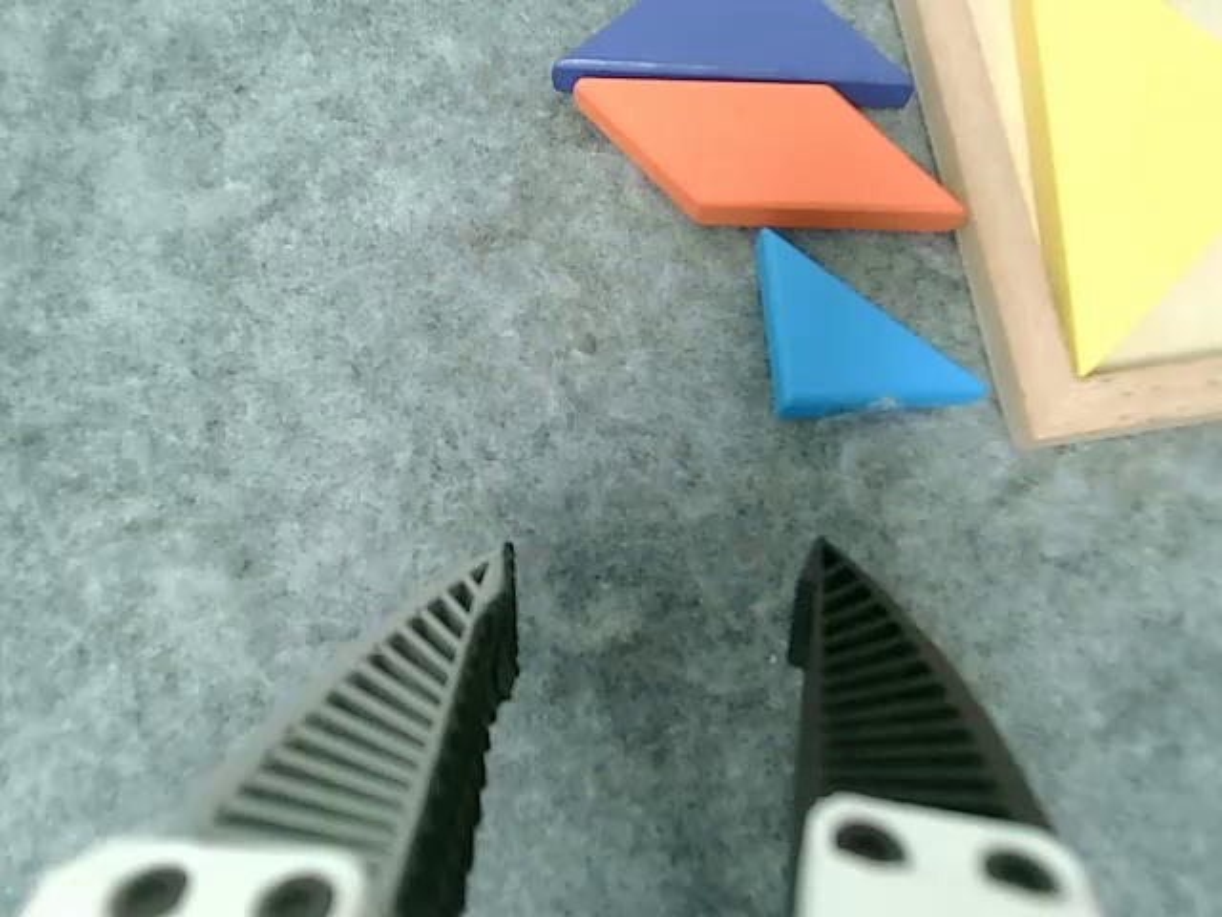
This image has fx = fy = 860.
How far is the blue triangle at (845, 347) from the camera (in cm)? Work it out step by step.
Physical size ≈ 2.4 cm
Edge pixels: (796, 417), (876, 305)
Apparent size = sqrt((876 - 796)^2 + (417 - 305)^2) = 138 px
Distance = focal length * physical size / apparent size = 860 * 2.4 / 138 = 15.0 cm
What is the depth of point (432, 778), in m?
0.09
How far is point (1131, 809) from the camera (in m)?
0.14
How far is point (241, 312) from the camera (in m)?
0.16
